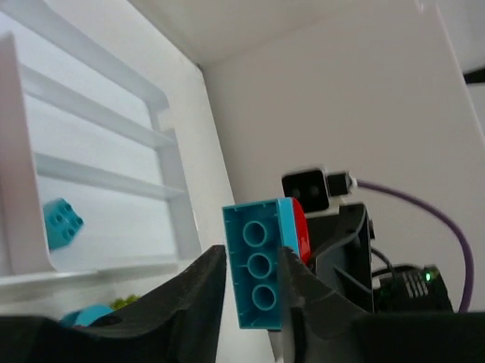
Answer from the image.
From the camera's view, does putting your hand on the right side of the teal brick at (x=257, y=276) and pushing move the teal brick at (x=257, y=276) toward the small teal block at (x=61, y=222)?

yes

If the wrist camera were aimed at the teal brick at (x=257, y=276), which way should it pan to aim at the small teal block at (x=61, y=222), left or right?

left

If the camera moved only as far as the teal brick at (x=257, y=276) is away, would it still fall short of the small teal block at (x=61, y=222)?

yes

